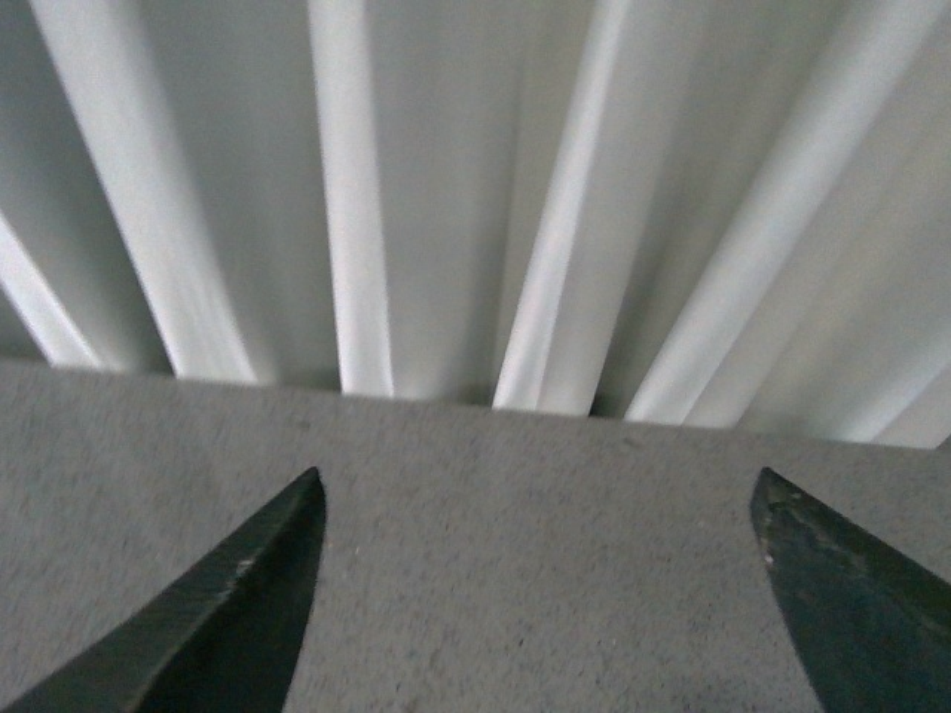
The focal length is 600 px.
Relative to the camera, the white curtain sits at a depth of 40.5 centimetres.
